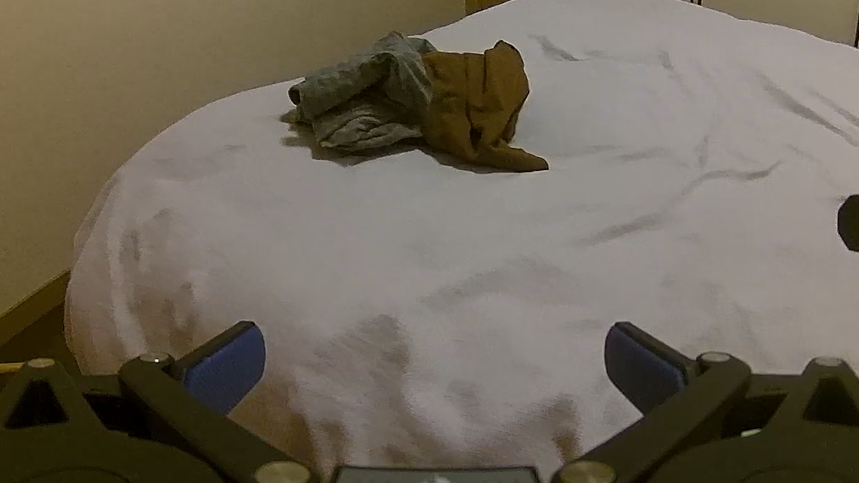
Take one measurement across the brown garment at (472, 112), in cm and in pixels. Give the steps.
Actual span ~ 10.7 cm
Edges: (422, 120), (522, 105)
Span in the image = sqrt((522 - 422)**2 + (120 - 105)**2) = 101 px
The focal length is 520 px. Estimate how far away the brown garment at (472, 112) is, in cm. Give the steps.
Distance from the camera = focal length * actual span / span in the image = 520 * 10.7 / 101 = 55.1 cm
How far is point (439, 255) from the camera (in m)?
0.393
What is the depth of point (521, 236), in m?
0.414
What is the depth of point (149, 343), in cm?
37.8
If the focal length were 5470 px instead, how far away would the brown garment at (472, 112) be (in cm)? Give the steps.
Distance from the camera = focal length * actual span / span in the image = 5470 * 10.7 / 101 = 579.5 cm
